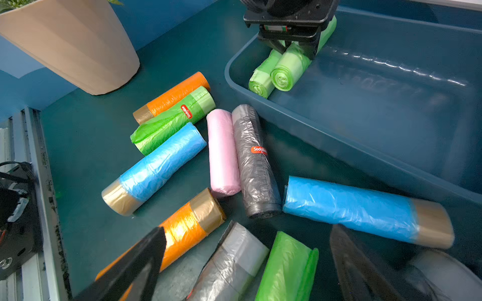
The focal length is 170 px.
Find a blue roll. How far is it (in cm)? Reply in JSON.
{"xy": [351, 208], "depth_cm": 17.9}
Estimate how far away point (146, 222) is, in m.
0.251
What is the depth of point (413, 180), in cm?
16.8
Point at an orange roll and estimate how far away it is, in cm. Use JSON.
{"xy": [187, 227], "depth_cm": 19.9}
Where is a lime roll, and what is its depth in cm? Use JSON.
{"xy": [287, 265], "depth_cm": 16.4}
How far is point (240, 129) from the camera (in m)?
0.255
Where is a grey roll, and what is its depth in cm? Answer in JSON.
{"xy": [232, 265], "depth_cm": 16.9}
